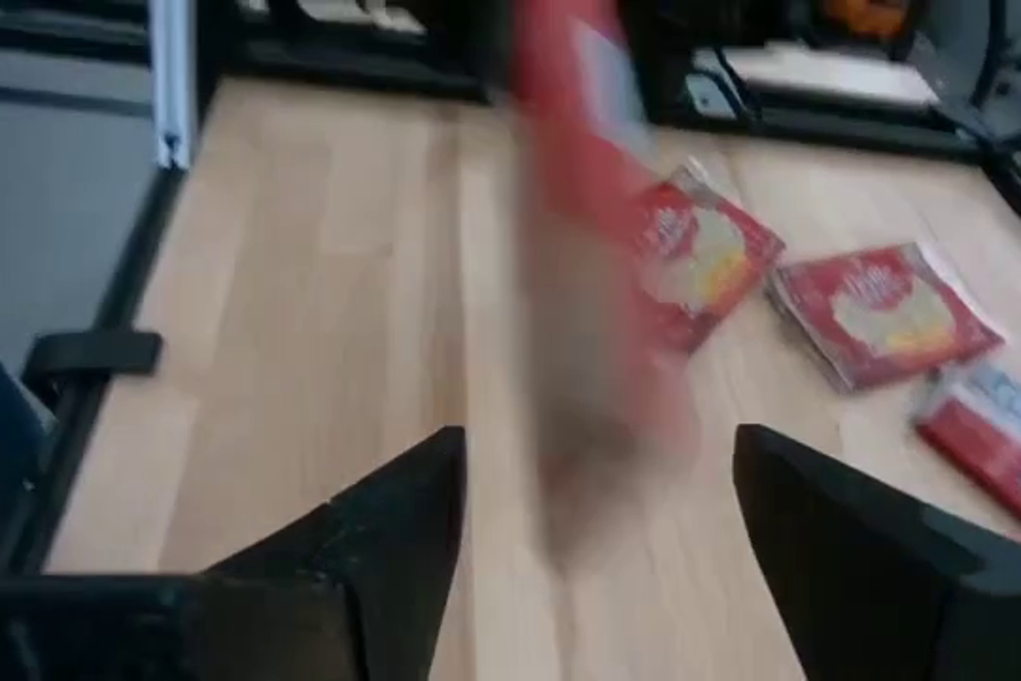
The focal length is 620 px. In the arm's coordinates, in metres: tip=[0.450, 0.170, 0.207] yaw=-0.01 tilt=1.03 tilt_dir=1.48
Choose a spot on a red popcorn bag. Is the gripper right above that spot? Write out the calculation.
Red popcorn bag: at (880, 309)
Spot straight below the gripper: (501, 667)
Offset right in the image ≈ 0.263 m
Offset up in the image ≈ 0.237 m
Image right, in the arm's axes = (cos(yaw), sin(yaw)) = (cos(-0.01), sin(-0.01)) = (1.000, -0.010)
Image up, in the arm's axes = (-sin(yaw), cos(yaw)) = (0.010, 1.000)
Move = offset right × image right + offset up × image up = 0.263 × (1.000, -0.010) + 0.237 × (0.010, 1.000) = (0.265, 0.234) m
Target = tip + move = (0.450, 0.170) + (0.265, 0.234) = (0.715, 0.404) m
Distance to move = √(0.265² + 0.234²) = 0.354 m
Lined up (within 0.02 m)? 0.354 ≥ 0.02, so no
